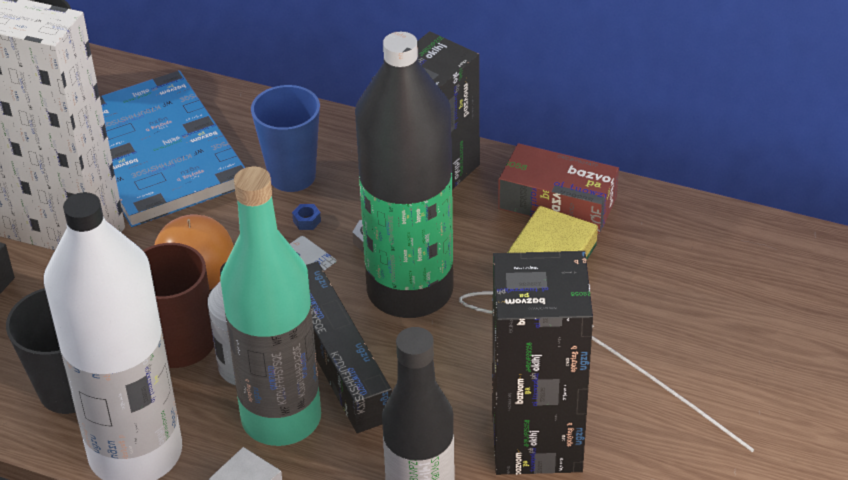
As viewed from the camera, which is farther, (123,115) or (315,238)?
(123,115)

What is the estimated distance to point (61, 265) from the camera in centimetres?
143.8

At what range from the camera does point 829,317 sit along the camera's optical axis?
5.683 feet

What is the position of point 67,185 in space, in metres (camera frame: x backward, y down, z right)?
(-1.744, -0.054, -0.354)

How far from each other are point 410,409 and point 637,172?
78.6 cm

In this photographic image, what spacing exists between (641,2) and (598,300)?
0.40 m

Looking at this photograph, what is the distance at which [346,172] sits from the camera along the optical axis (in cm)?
190.0

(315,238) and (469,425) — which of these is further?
(315,238)

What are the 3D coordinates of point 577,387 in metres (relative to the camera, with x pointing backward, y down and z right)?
(-1.518, 0.127, 0.133)

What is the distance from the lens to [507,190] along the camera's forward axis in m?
1.83

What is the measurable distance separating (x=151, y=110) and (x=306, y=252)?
0.915 feet

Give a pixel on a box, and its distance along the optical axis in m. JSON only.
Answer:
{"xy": [557, 185], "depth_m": 1.813}

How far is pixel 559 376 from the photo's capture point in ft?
4.95

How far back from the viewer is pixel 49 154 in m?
1.72

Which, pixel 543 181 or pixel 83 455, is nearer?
pixel 83 455

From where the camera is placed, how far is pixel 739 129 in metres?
2.04

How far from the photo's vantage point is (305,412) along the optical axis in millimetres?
1616

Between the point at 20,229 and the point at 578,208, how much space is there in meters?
0.58
